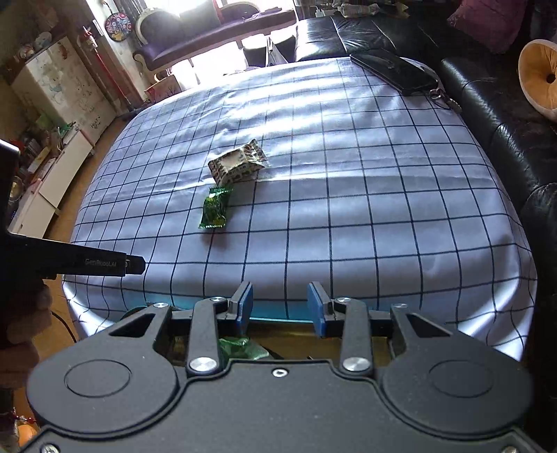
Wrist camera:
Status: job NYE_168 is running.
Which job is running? The running job is NYE_168.
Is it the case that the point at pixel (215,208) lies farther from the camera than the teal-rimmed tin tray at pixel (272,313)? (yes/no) yes
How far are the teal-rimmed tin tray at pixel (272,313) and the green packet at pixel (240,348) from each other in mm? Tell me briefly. Best guess: 44 millimeters.
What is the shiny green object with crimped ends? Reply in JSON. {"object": "small wrapped packet"}
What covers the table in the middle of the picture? It is a checked tablecloth.
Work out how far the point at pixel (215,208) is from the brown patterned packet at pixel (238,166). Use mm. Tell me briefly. roughly 60 millimeters
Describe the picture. A black gripper is held over a table with a checked cloth and two small packets on it, with dark leather seating around the room.
